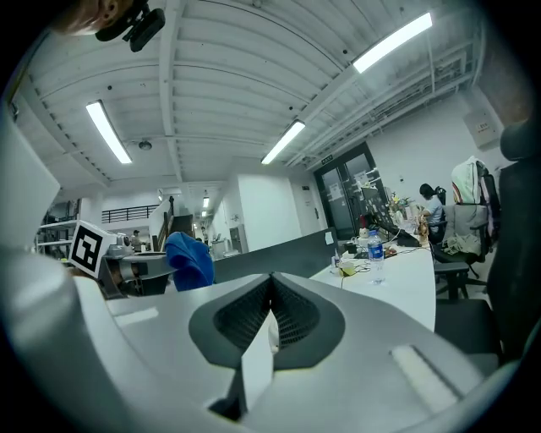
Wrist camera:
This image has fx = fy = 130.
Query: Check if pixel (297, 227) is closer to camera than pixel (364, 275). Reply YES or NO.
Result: NO
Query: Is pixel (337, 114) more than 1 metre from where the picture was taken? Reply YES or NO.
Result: YES
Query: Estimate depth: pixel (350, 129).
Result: I'd say 2.36 metres.
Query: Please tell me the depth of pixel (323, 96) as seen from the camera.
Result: That's 1.44 metres.
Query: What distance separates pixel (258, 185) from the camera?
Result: The camera is 2.88 metres from pixel (258, 185).
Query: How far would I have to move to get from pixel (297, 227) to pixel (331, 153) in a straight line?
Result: Best guess: 2.10 metres.
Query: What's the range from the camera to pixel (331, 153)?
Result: Around 2.92 metres.
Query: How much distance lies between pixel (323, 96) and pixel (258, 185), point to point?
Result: About 2.10 metres, straight-line.
